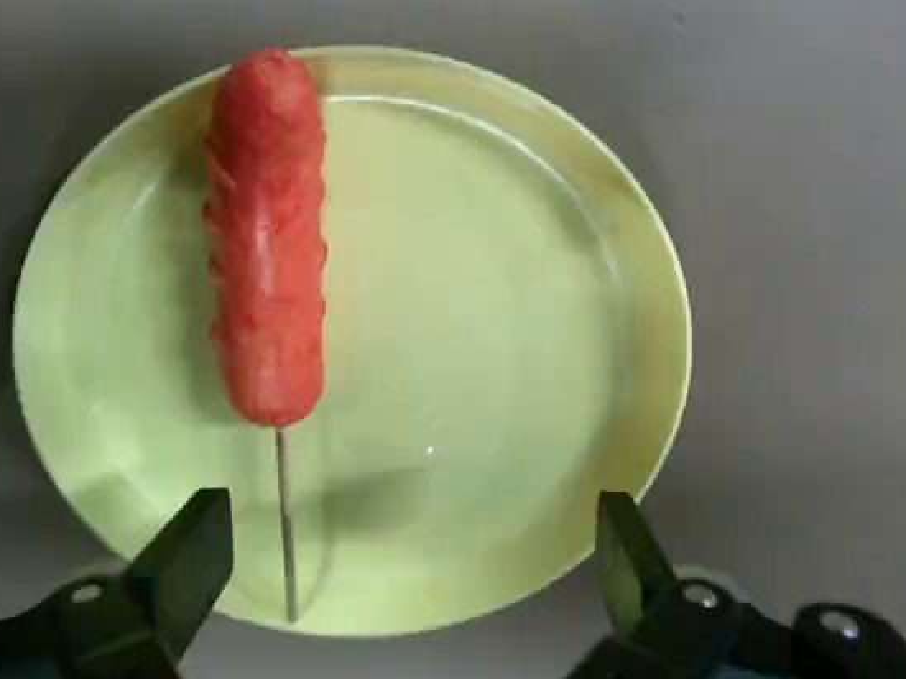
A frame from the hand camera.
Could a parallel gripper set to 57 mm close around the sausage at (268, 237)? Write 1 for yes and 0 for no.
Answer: 1
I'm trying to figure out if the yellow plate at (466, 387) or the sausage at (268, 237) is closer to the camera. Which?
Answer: Pretty sure it's the sausage.
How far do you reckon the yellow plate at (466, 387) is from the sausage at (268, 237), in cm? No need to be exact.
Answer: That's roughly 8 cm.
